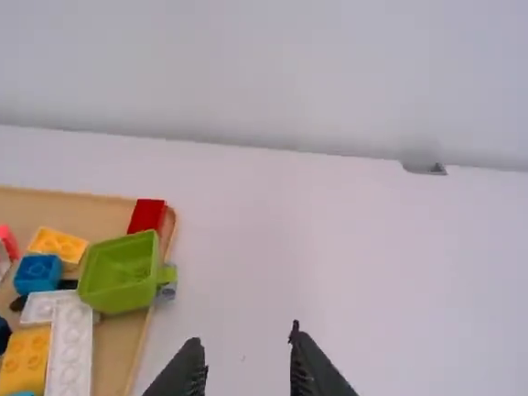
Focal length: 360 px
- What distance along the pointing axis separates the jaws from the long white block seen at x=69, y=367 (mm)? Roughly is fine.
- About 125 millimeters.
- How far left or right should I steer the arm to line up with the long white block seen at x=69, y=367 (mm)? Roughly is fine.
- Left 136 millimeters.
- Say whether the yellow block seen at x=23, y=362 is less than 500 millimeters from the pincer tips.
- Yes.
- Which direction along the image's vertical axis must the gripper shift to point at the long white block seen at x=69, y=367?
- Down.
